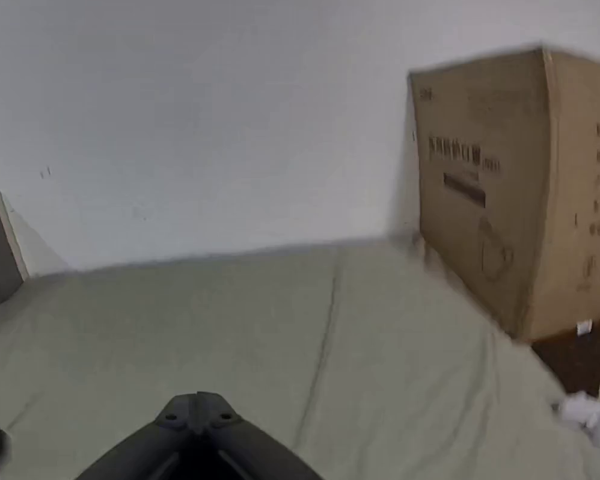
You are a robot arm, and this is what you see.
Depth estimate for the surface at (317, 118), please. Use centimetres. Reply in plain English.
Answer:
The surface at (317, 118) appears at a camera distance of 99.6 centimetres.
Out of the surface at (122, 361) and the surface at (286, 179), which is closer in? Reply in plain English.
Answer:
Between the surface at (122, 361) and the surface at (286, 179), the one more in the foreground is the surface at (122, 361).
Depth ordering question: the surface at (469, 399) in front of the surface at (77, 145) relative to the camera?
Answer:
Yes.
Pick the farther one: the surface at (94, 189) or the surface at (282, 362). Reply in plain English.
Answer:
Of the two, the surface at (94, 189) and the surface at (282, 362), the farther is the surface at (94, 189).
Straight-line distance, the surface at (77, 145) to the surface at (286, 179)? Use centimetres. Reply in plain English.
Answer:
The distance separating the surface at (77, 145) and the surface at (286, 179) is roughly 71.0 centimetres.
